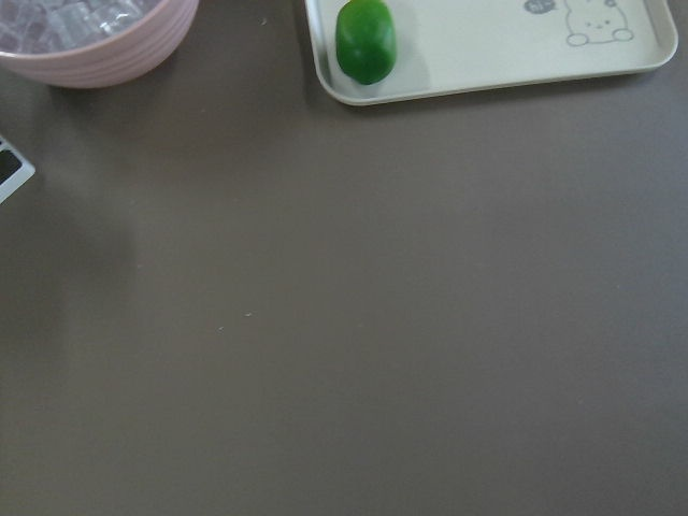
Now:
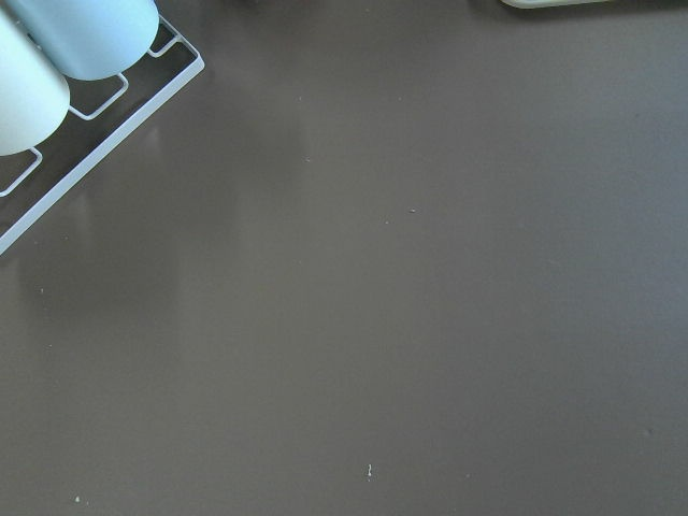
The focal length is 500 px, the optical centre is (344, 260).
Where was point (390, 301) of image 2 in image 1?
[220, 415]
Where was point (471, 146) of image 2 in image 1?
[307, 247]
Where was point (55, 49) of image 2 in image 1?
out of view
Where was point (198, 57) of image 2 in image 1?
[25, 164]
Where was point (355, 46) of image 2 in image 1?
[191, 148]
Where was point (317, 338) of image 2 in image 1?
[141, 459]
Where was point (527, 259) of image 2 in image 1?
[363, 364]
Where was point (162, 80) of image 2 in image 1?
out of view
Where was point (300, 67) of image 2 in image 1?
[133, 170]
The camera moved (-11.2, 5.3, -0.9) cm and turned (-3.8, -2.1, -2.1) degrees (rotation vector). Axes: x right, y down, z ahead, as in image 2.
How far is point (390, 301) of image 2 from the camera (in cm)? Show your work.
Same point in image 1: (220, 415)
Lens distortion: small
Without the rotation = (220, 415) rotated by (3.8, 2.1, 2.1) degrees = (236, 374)
Parallax in x = 236 − 390 = -154 px
Pixels from centre = 236 − 344 = -108 px
Depth = (focal length × move right − pixels from centre × move ahead) / parallax = (500 × (-11.2) − (-108) × (-0.9)) / (-154) = (-5600 − 97.2) / (-154) = -5697.2 / (-154) = 37.0 cm
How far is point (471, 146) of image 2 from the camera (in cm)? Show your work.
Same point in image 1: (307, 247)
Lens distortion: small
Without the rotation = (307, 247) rotated by (3.8, 2.1, 2.1) degrees = (326, 213)
Parallax in x = 326 − 471 = -145 px
Pixels from centre = 326 − 344 = -18 px
Depth = (focal length × move right − pixels from centre × move ahead) / parallax = (500 × (-11.2) − (-18) × (-0.9)) / (-145) = (-5600 − 16.2) / (-145) = -5616.2 / (-145) = 38.7 cm
